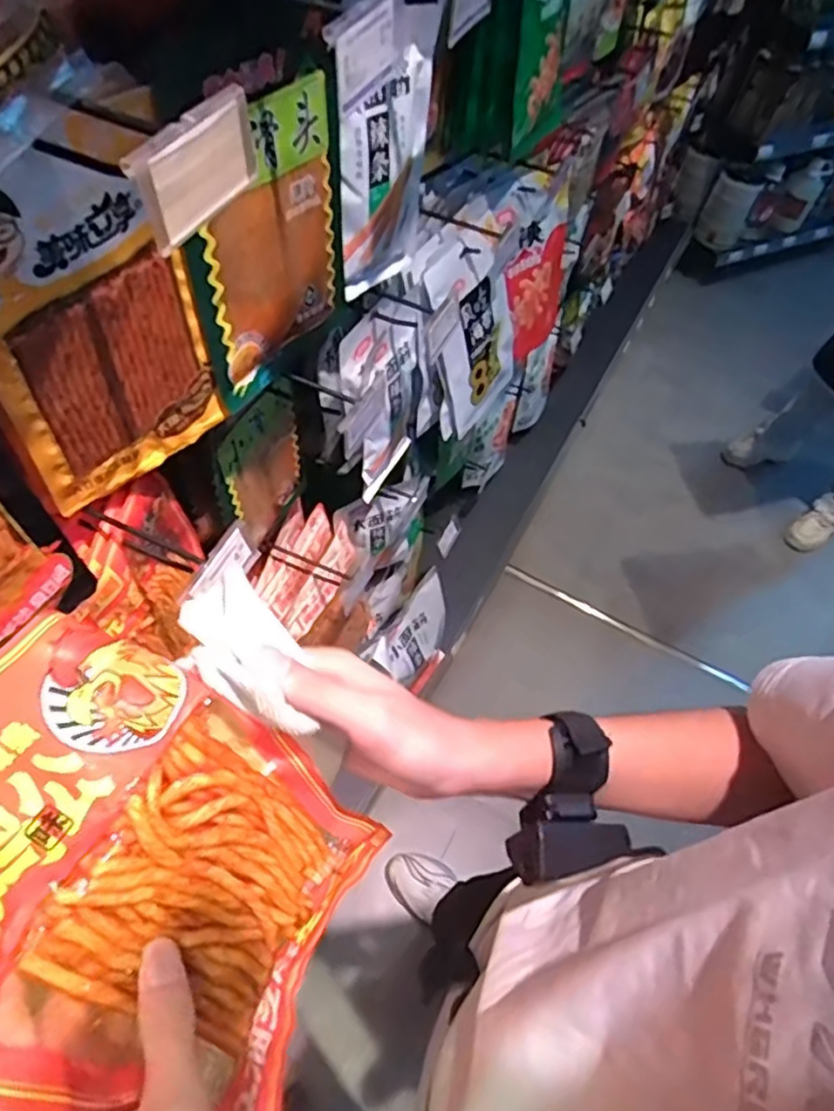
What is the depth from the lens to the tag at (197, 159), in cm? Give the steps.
Edge pixels: (237, 85), (163, 256)
Physical size across the line of sight ≈ 9.0 cm
Apparent size = sqrt((237 - 163)^2 + (256 - 85)^2) = 186 px
Focal length ≈ 660 px
Depth = focal length * physical size / apparent size = 660 * 9.0 / 186 = 31.9 cm
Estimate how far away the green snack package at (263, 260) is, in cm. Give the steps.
Edge pixels: (320, 69), (230, 412)
Physical size across the line of sight ≈ 29.1 cm
Apparent size = sqrt((320 - 230)^2 + (412 - 69)^2) = 355 px
Depth = focal length * physical size / apparent size = 660 * 29.1 / 355 = 54.1 cm
